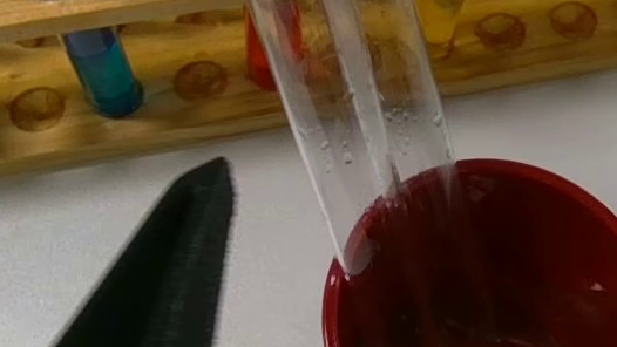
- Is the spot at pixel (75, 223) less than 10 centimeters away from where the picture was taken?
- No
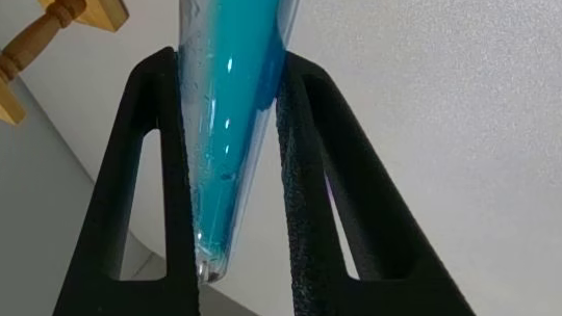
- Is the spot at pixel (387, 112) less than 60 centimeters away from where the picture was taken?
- Yes
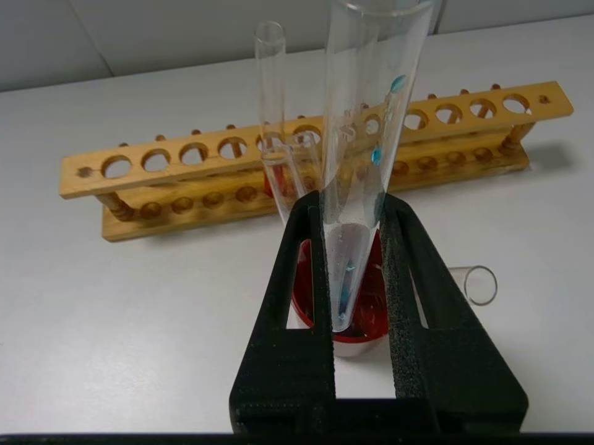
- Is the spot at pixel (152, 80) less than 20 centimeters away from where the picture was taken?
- No
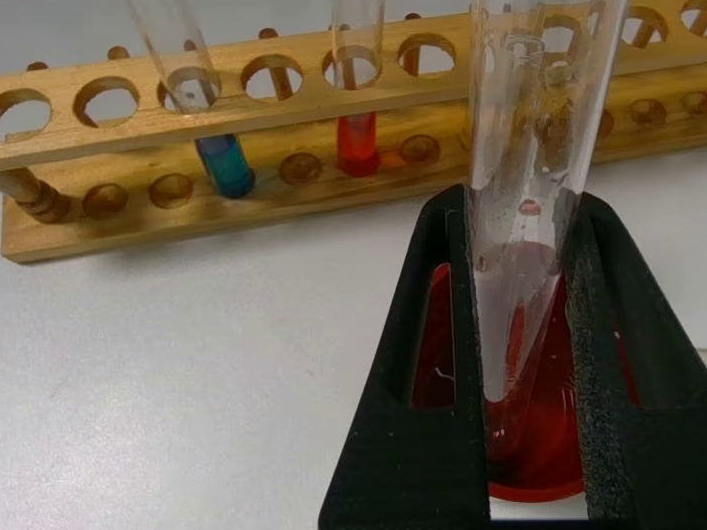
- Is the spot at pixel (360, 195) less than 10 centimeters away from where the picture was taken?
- No
